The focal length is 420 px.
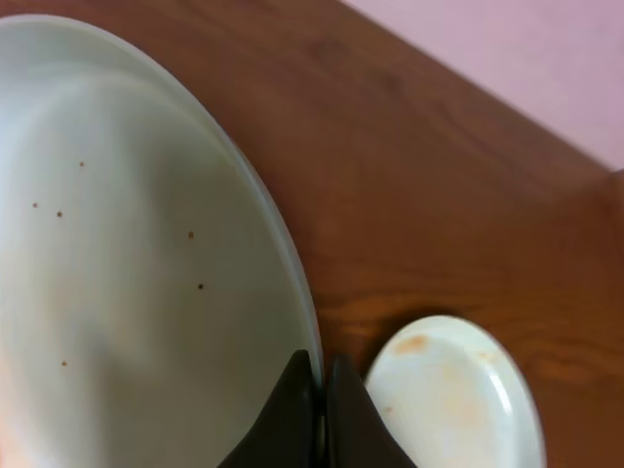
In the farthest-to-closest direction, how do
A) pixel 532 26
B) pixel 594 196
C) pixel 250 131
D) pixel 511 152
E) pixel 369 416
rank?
pixel 594 196 > pixel 511 152 > pixel 532 26 > pixel 250 131 > pixel 369 416

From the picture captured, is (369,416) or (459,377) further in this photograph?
(459,377)

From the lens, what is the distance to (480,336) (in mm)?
356

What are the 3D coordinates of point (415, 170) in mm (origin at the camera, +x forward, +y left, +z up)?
(413, -102, 62)

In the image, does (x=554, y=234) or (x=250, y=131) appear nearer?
(x=250, y=131)

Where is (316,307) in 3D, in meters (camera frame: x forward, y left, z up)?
(0.308, -0.004, -0.054)

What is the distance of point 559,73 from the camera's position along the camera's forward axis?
50.3 cm

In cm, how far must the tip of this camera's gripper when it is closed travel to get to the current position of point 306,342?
1.1

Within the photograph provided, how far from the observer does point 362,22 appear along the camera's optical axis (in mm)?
451

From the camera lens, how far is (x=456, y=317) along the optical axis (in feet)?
1.231

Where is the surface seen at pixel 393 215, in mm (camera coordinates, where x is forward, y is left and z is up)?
(378, -73, 17)

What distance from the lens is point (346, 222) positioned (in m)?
0.348

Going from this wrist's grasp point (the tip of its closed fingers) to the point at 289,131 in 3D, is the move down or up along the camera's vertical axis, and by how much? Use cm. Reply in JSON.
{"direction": "up", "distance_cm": 11.9}

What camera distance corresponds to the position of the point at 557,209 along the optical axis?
524mm

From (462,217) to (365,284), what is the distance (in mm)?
151

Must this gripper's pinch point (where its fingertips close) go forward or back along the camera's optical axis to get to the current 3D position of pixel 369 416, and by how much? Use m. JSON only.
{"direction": "back", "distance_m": 0.030}

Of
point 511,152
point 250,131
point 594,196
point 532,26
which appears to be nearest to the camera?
point 250,131

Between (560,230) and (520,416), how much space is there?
25.7 cm

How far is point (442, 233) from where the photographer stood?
40.3cm

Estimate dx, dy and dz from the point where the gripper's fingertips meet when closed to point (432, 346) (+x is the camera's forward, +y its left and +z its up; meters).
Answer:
(0.249, -0.098, -0.058)

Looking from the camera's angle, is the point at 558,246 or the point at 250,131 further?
the point at 558,246

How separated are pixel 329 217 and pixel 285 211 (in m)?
0.040

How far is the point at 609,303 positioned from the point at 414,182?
317 millimetres

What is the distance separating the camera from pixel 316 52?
0.400 metres

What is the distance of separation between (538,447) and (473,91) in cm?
39.4

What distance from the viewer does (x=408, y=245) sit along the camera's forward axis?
1.232 feet

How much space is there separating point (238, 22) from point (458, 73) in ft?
0.943
